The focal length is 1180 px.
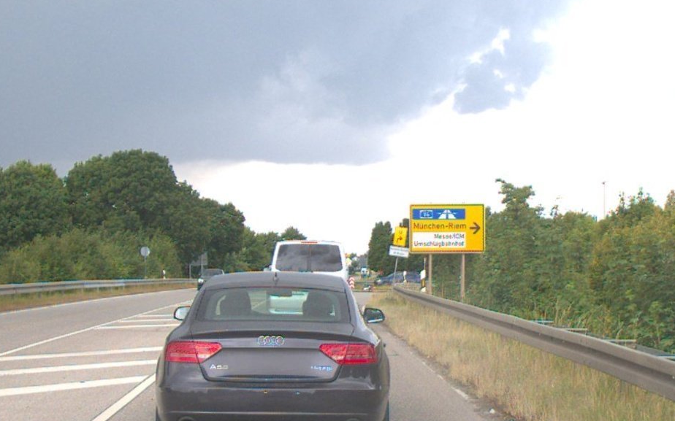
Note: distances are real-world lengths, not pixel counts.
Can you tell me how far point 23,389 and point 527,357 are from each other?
6.27 meters

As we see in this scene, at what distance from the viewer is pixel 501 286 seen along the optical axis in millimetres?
28906

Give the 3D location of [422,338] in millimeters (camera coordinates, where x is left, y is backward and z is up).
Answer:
(-1533, -21204, -2199)

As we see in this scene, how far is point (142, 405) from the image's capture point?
40.3 ft

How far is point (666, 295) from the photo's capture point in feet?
55.5

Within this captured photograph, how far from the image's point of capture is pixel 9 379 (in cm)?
1487

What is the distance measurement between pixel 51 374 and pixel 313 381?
800cm

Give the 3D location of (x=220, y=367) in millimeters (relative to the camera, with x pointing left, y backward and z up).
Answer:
(833, -8326, -1060)

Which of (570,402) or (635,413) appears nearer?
(635,413)

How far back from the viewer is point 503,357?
15.5 meters

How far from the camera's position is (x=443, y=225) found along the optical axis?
3765 cm

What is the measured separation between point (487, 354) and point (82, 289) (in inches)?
1419

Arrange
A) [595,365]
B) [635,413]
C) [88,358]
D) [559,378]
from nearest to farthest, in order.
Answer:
[635,413] < [595,365] < [559,378] < [88,358]

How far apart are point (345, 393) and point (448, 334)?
12631 mm

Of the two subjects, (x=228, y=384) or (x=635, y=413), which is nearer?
(x=228, y=384)

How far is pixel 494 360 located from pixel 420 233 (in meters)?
22.7

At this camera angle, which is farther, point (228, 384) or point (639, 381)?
point (639, 381)

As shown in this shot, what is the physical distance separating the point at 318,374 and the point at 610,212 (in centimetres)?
4988

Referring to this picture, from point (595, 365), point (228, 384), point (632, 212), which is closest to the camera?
point (228, 384)

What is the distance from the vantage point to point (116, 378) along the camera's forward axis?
15193 millimetres

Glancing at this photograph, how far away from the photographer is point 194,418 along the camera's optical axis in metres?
8.26

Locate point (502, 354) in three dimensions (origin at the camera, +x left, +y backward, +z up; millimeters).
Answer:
(-2248, -15974, -1857)

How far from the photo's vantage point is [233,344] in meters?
8.25
